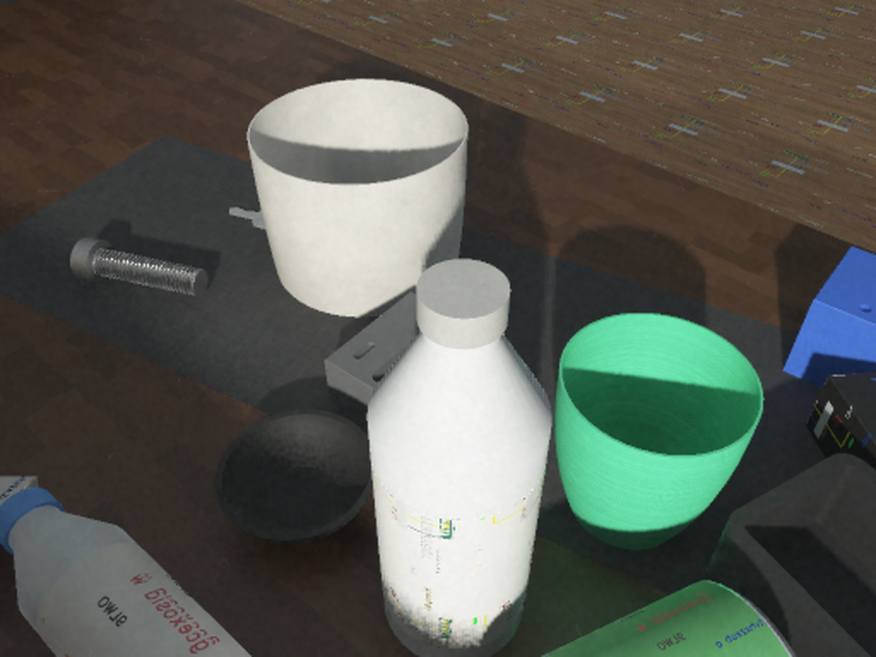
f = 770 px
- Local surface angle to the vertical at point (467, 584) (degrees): 0
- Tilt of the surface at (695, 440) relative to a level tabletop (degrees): 78
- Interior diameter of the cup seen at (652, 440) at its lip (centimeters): 8.9
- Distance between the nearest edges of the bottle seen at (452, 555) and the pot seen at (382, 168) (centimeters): 17.3
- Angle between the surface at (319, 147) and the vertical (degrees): 2
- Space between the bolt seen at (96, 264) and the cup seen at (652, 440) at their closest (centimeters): 27.0
